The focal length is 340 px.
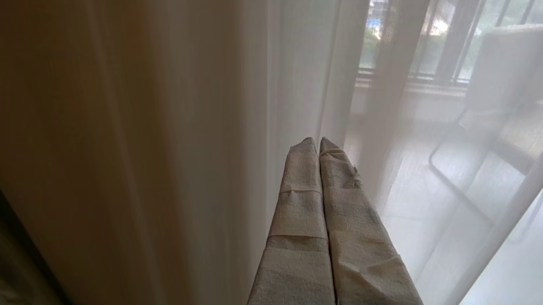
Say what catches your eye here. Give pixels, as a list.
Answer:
- beige drape (108, 149)

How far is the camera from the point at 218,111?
1.578 feet

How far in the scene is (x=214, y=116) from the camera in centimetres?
48.6

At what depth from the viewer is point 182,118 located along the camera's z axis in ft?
1.589

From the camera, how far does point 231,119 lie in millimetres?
487
